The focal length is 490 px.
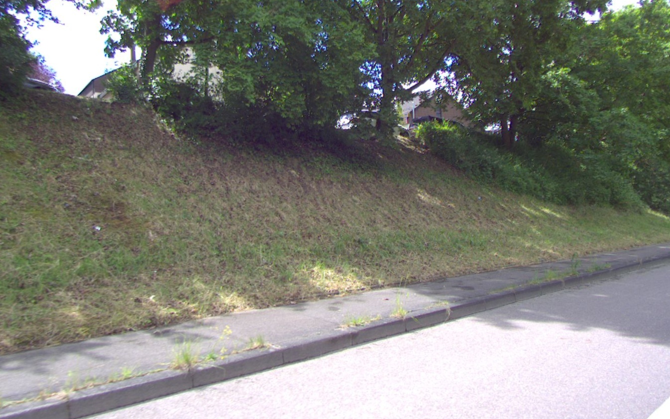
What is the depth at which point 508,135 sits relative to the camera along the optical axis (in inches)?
1046

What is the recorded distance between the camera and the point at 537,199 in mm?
21122

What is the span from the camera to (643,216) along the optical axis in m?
25.2

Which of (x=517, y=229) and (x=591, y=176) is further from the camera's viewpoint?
(x=591, y=176)

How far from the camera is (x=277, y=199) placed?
36.1 ft

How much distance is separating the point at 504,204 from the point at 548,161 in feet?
23.6

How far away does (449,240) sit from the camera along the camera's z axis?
483 inches

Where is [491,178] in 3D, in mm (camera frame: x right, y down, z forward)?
(6167, -1187, 20773)

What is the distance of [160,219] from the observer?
26.1 feet

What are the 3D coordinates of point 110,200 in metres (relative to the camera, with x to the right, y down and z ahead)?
(-3.82, -0.16, 8.02)

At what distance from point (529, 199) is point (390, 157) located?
6.51 metres

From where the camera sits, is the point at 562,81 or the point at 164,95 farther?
the point at 562,81

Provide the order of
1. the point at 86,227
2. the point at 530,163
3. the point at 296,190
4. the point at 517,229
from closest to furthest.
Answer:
1. the point at 86,227
2. the point at 296,190
3. the point at 517,229
4. the point at 530,163

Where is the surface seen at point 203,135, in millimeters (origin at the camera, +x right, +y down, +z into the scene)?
(-3495, -1882, 12768)

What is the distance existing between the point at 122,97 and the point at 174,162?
325 cm

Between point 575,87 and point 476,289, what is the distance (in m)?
16.6

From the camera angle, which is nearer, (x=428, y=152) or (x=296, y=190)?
(x=296, y=190)

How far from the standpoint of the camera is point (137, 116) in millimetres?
11929

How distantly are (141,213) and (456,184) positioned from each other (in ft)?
41.8

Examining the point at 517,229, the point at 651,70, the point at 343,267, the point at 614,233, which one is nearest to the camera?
the point at 343,267

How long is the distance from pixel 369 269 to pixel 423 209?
18.3 feet

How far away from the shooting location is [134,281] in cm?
627

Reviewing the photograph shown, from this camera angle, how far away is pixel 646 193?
1274 inches
